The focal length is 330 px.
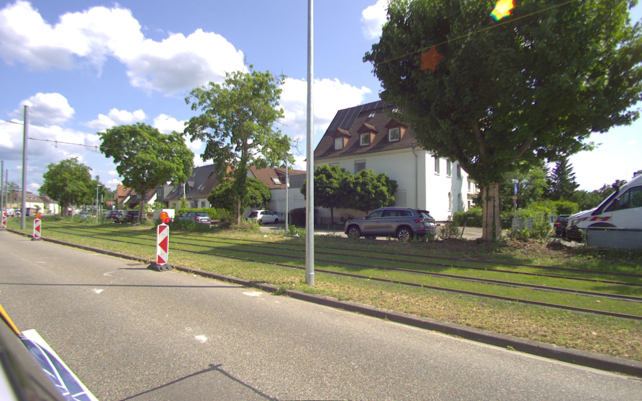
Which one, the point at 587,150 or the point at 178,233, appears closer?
the point at 587,150

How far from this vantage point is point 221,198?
124 feet

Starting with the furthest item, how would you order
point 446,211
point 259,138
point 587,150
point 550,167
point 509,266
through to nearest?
point 446,211, point 259,138, point 550,167, point 587,150, point 509,266

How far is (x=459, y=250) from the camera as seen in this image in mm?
13120

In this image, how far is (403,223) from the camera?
15.4 m

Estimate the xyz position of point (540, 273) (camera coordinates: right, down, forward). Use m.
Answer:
(6.28, 2.02, 9.31)

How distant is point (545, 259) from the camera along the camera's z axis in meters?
10.7

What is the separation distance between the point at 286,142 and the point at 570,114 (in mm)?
16173

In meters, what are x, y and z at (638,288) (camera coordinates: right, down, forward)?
(7.13, 1.91, 7.37)

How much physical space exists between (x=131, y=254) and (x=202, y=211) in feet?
134

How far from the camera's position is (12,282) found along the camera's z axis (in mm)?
8096

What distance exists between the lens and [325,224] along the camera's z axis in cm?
3264

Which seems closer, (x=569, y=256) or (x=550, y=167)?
(x=569, y=256)

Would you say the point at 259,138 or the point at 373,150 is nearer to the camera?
the point at 259,138

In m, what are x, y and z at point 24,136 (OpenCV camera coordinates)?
(-24.02, -5.07, 27.45)

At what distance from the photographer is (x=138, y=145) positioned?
108 feet

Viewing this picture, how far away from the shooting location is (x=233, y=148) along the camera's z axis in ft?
95.3

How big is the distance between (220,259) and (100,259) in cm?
439

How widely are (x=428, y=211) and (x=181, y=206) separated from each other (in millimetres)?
36565

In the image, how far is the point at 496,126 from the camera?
11764 mm

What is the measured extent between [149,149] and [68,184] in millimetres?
35979

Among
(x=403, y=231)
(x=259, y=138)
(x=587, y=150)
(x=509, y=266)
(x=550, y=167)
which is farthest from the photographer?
(x=259, y=138)

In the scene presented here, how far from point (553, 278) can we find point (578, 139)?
5.62m
